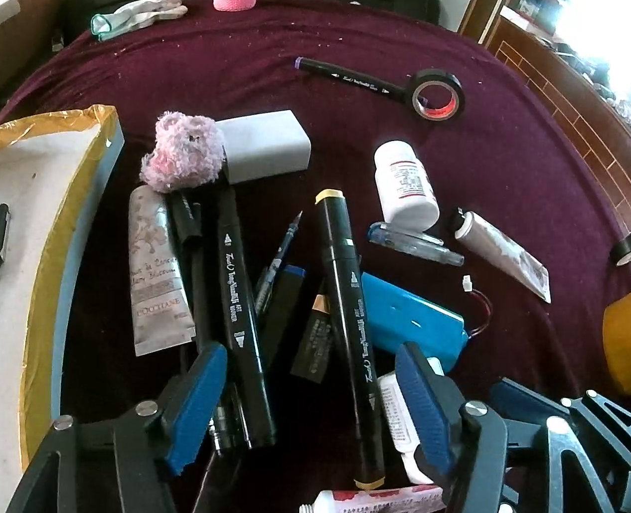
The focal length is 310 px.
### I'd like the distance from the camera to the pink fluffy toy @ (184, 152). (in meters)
0.153

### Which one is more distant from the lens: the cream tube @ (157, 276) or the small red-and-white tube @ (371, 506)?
cream tube

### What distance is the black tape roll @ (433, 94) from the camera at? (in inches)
10.5

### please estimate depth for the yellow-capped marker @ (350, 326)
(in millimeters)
129

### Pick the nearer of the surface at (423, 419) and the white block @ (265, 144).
surface at (423, 419)

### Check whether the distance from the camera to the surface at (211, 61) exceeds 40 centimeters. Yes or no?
No.

